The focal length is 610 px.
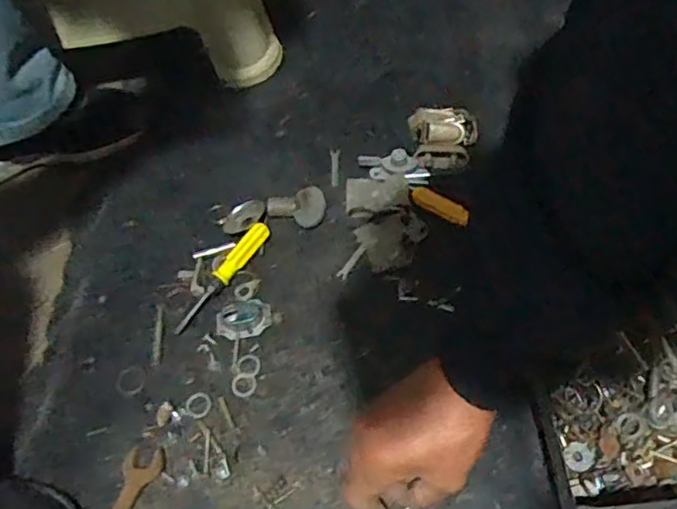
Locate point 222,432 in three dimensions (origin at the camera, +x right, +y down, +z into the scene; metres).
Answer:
(-0.097, 0.149, 0.518)

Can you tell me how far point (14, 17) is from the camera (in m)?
0.564

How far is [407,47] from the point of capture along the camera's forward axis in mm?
768

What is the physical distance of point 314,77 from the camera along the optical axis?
0.750m

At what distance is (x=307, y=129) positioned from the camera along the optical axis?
2.301ft

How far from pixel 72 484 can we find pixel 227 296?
0.651 feet

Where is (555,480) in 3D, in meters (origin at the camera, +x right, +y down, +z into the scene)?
(0.166, 0.173, 0.460)

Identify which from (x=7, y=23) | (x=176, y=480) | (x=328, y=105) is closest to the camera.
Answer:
(x=176, y=480)

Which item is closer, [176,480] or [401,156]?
[176,480]

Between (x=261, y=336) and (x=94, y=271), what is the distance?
0.189 metres

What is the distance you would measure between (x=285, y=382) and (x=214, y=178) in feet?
0.791

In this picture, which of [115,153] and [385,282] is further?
[115,153]

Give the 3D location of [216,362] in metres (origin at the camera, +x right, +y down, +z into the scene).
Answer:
(-0.108, 0.097, 0.552)

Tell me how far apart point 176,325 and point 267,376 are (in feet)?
0.335

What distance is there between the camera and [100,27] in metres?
0.648

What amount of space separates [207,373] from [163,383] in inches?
1.53

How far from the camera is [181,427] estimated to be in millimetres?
522

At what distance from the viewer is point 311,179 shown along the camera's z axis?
0.665 m

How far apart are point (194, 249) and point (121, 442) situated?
0.620ft

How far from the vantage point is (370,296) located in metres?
0.575

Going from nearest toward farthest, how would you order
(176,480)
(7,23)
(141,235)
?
(176,480) → (7,23) → (141,235)

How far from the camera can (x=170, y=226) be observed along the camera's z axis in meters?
0.635

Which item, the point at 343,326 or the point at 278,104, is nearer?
the point at 343,326
